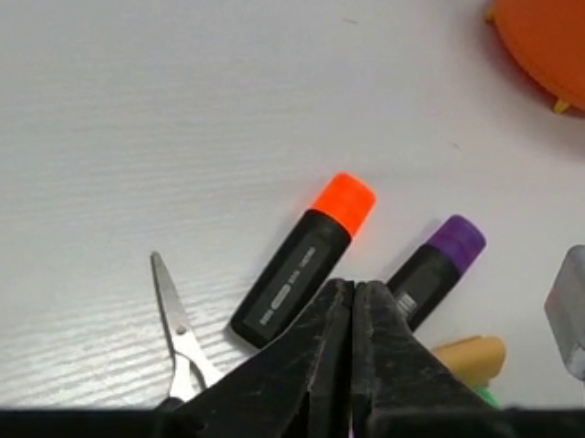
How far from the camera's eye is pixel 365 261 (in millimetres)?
358

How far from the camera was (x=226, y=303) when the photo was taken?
319mm

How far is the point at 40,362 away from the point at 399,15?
33.0 centimetres

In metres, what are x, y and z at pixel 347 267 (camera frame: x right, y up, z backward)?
(0.029, -0.024, -0.353)

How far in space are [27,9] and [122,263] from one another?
0.488 feet

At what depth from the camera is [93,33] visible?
1.231ft

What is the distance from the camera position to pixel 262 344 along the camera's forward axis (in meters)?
0.31

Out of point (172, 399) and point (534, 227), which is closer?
point (172, 399)

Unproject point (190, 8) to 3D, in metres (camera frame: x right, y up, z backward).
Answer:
(-0.058, 0.121, -0.411)

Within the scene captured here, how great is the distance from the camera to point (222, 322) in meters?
0.31

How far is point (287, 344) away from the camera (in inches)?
4.14

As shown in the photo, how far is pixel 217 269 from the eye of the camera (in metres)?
0.33

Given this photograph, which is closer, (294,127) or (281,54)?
(294,127)

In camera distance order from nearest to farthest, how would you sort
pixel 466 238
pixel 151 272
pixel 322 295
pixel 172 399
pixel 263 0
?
pixel 322 295, pixel 172 399, pixel 151 272, pixel 466 238, pixel 263 0

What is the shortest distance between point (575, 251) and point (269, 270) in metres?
0.16

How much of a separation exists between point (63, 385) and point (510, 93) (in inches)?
13.81

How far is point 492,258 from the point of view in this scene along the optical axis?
392 millimetres
